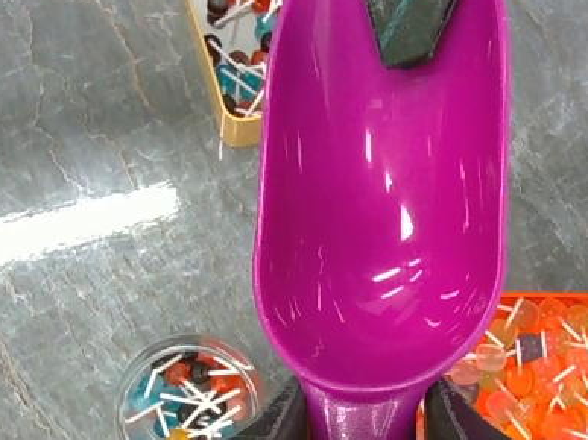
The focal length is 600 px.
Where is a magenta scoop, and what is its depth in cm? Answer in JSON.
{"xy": [380, 202], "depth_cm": 15.1}
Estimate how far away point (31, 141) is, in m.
0.364
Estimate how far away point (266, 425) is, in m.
0.111
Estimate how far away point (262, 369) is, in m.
0.395
